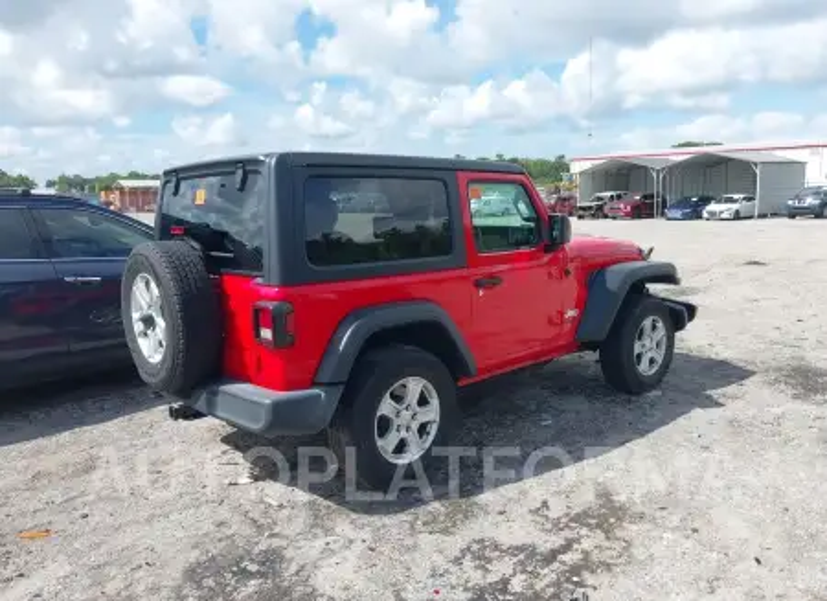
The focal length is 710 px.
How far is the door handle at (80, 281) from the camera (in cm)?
554.5
